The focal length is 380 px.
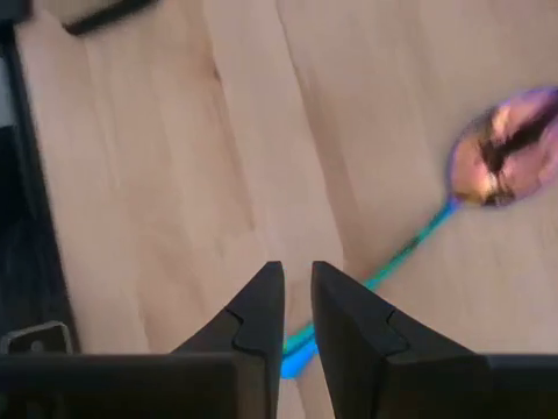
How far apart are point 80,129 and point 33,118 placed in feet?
0.154

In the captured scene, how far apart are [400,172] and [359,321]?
152 millimetres

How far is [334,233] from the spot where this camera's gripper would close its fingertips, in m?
0.109

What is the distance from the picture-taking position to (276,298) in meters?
0.079

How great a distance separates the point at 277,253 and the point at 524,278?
5.06 inches

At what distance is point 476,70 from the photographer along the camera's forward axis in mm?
200

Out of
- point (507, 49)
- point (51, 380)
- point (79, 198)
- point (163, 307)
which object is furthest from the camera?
point (79, 198)

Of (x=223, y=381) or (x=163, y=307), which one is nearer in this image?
(x=223, y=381)

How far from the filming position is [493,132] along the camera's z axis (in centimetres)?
18.1

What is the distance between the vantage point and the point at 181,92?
0.801 ft

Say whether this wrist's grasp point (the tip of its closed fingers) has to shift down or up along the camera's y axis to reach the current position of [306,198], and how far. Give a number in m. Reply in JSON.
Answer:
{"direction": "up", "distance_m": 0.025}

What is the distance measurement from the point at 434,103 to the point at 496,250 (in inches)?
3.28

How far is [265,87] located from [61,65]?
0.162 m

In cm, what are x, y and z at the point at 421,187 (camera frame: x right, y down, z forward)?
(7.6, -1.2, 20.5)

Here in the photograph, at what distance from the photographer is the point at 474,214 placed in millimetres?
198

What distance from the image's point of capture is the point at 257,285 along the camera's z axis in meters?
0.086

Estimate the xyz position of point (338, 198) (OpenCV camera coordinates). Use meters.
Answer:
(0.034, -0.006, 0.216)

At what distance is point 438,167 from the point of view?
0.203m

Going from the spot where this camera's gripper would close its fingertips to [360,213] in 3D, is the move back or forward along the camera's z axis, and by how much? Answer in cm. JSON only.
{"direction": "forward", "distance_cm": 10.3}

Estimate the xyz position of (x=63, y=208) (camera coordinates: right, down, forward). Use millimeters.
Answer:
(-157, 0, 267)

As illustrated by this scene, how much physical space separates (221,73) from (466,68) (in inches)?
5.52

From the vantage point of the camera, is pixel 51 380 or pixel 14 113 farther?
pixel 14 113

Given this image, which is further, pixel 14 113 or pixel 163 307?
pixel 14 113

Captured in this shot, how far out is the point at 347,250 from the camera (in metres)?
0.214

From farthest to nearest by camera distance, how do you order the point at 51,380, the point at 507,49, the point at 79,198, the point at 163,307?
the point at 79,198, the point at 163,307, the point at 507,49, the point at 51,380

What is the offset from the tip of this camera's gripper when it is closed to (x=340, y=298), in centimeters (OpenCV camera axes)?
(0.6, 0.0, -2.9)

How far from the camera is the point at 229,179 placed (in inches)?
9.19
